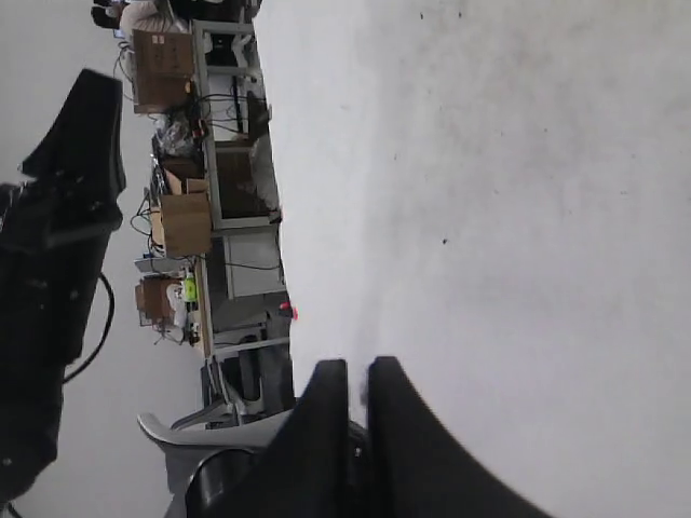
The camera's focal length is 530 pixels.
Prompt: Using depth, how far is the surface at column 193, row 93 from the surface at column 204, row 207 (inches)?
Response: 26.7 inches.

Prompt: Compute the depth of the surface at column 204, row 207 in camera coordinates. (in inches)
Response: 97.2 inches.

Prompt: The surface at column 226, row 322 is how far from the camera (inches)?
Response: 139.5 inches.

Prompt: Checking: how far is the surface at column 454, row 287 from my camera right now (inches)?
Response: 13.5 inches.

